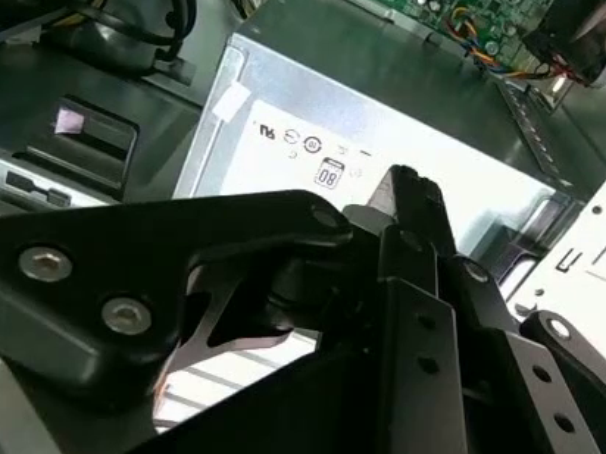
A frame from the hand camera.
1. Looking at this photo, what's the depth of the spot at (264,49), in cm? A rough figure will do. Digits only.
20
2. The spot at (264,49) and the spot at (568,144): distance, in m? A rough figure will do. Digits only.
0.15
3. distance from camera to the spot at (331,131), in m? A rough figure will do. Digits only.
0.21
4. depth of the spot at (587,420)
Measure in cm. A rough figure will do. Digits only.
10
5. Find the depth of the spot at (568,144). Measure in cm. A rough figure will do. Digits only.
26
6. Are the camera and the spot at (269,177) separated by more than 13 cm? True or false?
True
